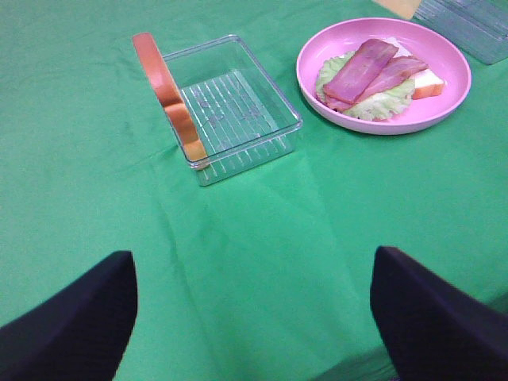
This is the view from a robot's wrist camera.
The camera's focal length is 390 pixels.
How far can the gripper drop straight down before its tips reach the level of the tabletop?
0.238 meters
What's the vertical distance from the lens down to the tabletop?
0.353 meters
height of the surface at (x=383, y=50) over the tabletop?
0.045 meters
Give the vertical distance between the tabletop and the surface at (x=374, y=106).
0.025 meters
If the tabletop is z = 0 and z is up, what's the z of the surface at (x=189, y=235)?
0.000 meters
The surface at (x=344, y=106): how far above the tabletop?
0.025 meters
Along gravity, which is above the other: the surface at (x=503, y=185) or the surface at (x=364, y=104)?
The surface at (x=364, y=104)
